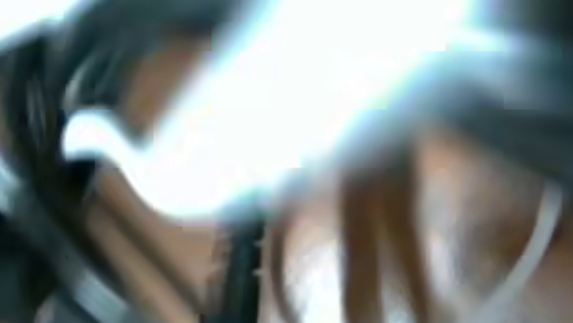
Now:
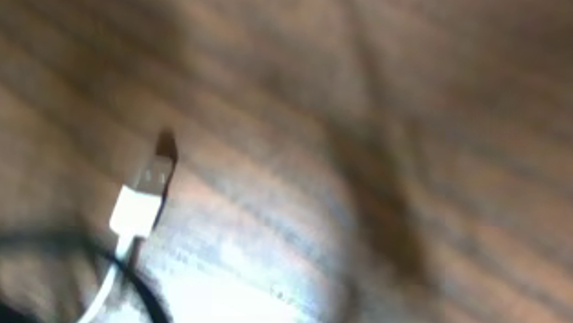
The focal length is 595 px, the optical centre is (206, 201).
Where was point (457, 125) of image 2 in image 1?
out of view
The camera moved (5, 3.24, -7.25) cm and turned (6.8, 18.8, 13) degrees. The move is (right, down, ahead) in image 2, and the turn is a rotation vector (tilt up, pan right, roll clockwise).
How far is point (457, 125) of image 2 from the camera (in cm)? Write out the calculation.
Match in image 1: out of view, so can't triangulate
Depth ≈ 16.5 cm
